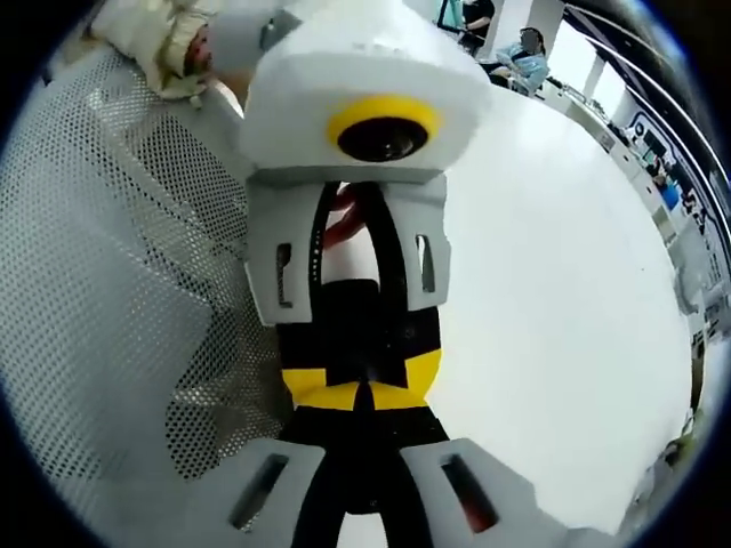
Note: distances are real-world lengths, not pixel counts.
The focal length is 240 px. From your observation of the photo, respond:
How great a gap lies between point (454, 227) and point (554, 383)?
16.8 centimetres

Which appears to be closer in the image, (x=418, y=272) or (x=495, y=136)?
(x=418, y=272)

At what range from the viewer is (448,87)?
34 mm

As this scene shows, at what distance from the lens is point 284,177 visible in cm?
7.5

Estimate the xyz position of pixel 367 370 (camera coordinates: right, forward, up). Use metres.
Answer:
(0.002, 0.120, -0.051)

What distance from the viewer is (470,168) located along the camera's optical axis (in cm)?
24.4

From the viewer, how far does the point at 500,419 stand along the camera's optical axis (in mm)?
128

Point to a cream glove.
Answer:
[154, 34]

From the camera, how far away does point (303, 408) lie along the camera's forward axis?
0.08m

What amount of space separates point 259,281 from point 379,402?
0.07 metres

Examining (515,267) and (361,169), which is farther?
(515,267)

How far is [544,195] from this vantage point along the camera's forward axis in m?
0.24

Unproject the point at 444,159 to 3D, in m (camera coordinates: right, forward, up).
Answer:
(0.025, 0.065, 0.036)

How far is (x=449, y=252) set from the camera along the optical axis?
0.342 ft

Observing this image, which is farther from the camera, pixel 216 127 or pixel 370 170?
pixel 216 127

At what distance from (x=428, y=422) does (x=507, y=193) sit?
26.1cm

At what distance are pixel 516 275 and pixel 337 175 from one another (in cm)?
18.2

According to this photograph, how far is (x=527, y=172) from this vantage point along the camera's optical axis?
0.855ft
